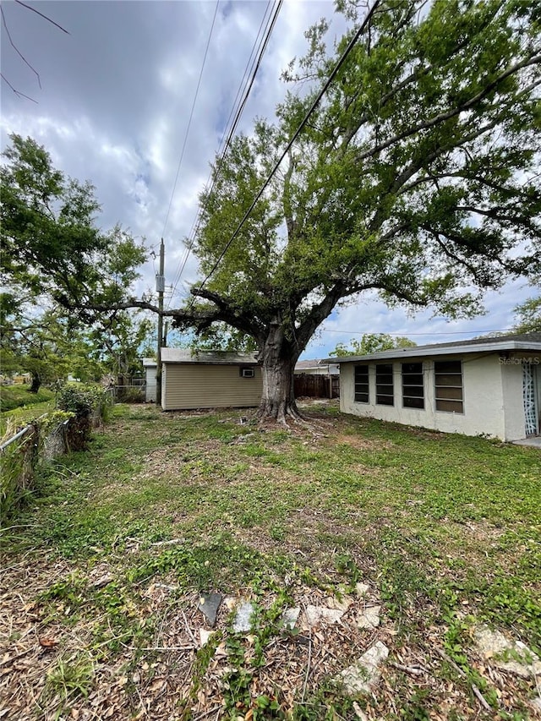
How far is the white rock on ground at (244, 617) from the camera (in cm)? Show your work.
Edges: (246, 601), (241, 633)
Physical size ≈ 21.2 cm
Apparent size = √((246 − 241)² + (633 − 601)²) = 32 px
Focal length ≈ 290 px
Distance from the camera = focal length × physical size ÷ apparent size = 290 × 21.2 ÷ 32 = 192.1 cm
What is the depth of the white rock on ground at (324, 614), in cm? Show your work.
Edges: (304, 609), (343, 615)
Physical size ≈ 26.7 cm
Apparent size = √((343 − 304)² + (615 − 609)²) = 39 px
Distance from the camera = focal length × physical size ÷ apparent size = 290 × 26.7 ÷ 39 = 198.5 cm
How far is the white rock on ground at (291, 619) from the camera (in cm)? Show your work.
Edges: (296, 607), (288, 629)
Physical size ≈ 15.9 cm
Apparent size = √((296 − 288)² + (629 − 607)²) = 23 px
Distance from the camera = focal length × physical size ÷ apparent size = 290 × 15.9 ÷ 23 = 200.5 cm
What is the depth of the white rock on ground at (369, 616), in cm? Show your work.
Edges: (355, 620), (380, 620)
Physical size ≈ 16.9 cm
Apparent size = 380 − 355 = 25 px
Distance from the camera = focal length × physical size ÷ apparent size = 290 × 16.9 ÷ 25 = 196.0 cm
